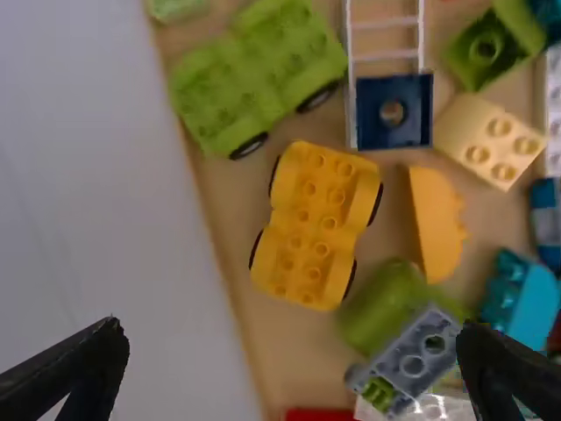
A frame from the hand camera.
Treated as a south-up map, would the yellow curved block at (436, 224) lie to the south of the pale yellow block at (490, 141)?
(A) no
(B) yes
(A) no
For a person standing where the camera is and facing the same way, which hand, right or left, is nearer to the pale yellow block at (490, 141)?
(A) left
(B) right
(B) right
If you guide a person facing the camera toward the grey block at (412, 358) by clock directions, with 12 straight ahead, is it closer to 3 o'clock or 9 o'clock?
(A) 9 o'clock
(B) 3 o'clock
(A) 9 o'clock
Suppose the image is mirrored top-to-bottom; is the grey block at (412, 358) then positioned higher in it than the yellow curved block at (436, 224)?
(A) no
(B) yes
(B) yes
If the centre marker had to be moved to sit on the pale yellow block at (490, 141), should the marker go right or left?
(A) left
(B) right
(B) right
